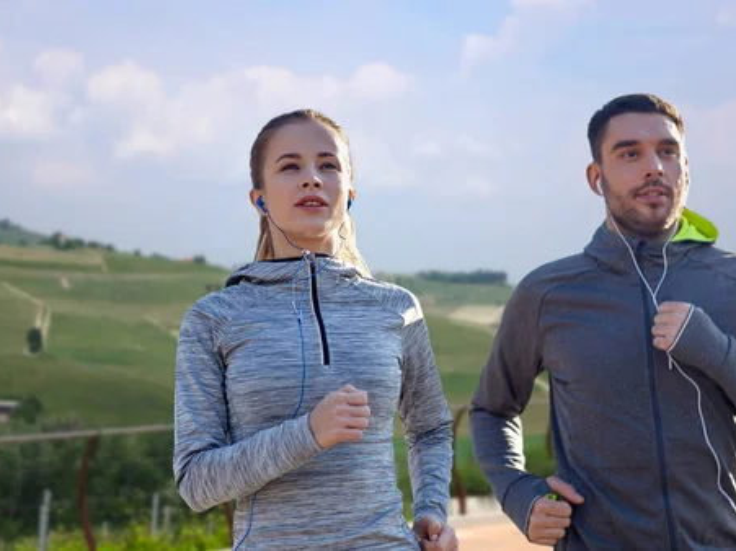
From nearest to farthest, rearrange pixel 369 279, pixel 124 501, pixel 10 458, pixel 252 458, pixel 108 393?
pixel 252 458 < pixel 369 279 < pixel 124 501 < pixel 10 458 < pixel 108 393

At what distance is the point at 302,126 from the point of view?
2.27 m

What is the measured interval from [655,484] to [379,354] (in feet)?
2.15

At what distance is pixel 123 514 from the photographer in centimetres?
890

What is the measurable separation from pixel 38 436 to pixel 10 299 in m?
36.4

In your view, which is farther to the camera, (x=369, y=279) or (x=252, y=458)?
(x=369, y=279)

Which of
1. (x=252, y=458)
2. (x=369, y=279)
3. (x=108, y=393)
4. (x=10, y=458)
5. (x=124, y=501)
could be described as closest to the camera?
(x=252, y=458)

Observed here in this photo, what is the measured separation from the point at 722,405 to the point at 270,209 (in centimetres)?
102

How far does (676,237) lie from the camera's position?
243 cm

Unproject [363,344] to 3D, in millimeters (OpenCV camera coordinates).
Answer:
(-9, 132, 2137)

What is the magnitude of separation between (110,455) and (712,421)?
7.97m

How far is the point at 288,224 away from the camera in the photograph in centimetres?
222

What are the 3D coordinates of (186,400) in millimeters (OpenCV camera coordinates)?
(-334, 230, 2063)

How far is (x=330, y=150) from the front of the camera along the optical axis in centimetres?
225

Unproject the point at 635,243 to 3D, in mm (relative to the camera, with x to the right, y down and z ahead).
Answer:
(578, -69, 2420)

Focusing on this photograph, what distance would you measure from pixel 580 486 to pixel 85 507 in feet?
18.2

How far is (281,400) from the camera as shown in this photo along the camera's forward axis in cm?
206

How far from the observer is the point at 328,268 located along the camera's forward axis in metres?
2.21

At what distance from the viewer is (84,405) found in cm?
3316

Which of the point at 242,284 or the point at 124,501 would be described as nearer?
the point at 242,284

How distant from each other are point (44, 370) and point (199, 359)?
35.4 m

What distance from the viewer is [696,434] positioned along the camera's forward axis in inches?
90.6
